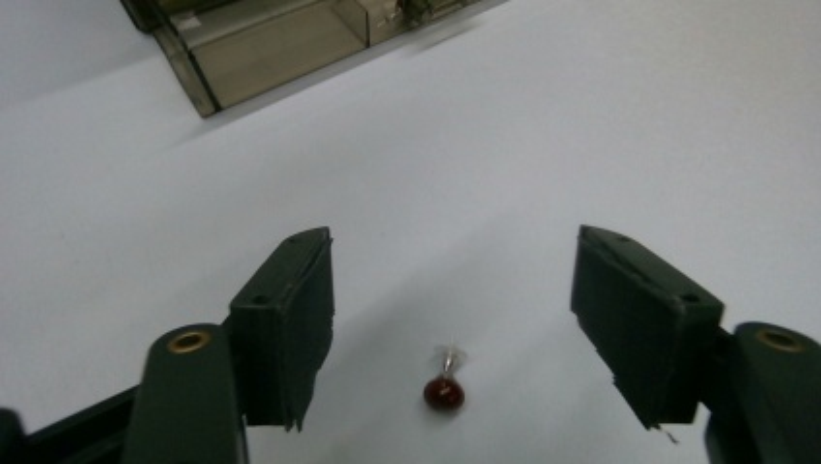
The breadth of the small red bead is about 0.4 inches.
The small red bead is at a depth of 4.7 inches.
